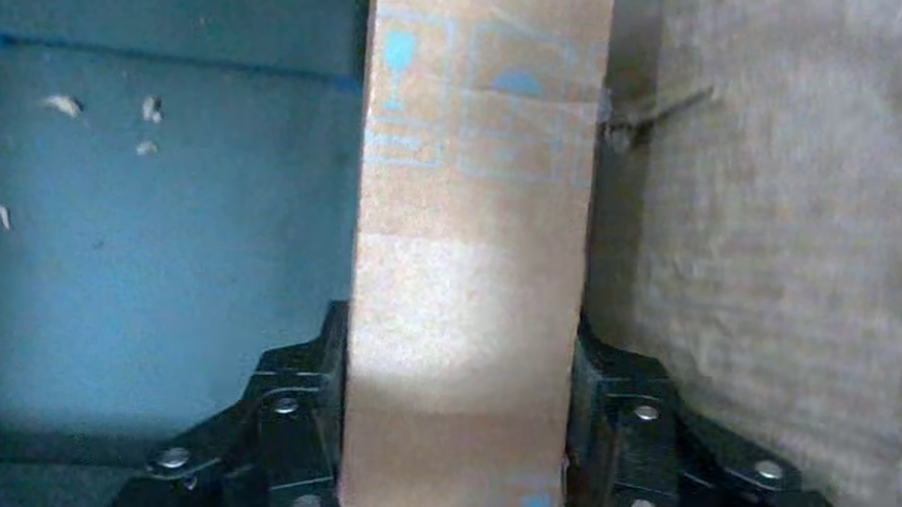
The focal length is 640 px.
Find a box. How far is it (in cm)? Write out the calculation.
Location: (470, 322)
Endpoints: (354, 272), (582, 290)
Span in the image = √((582 - 354)² + (290 - 272)²) = 229 px
Physical span ≈ 5.0 cm
Depth = focal length · physical span / span in the image = 640 · 5.0 / 229 = 14.0 cm
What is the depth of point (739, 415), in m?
0.128
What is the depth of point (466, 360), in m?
0.139
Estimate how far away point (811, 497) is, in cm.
9.8
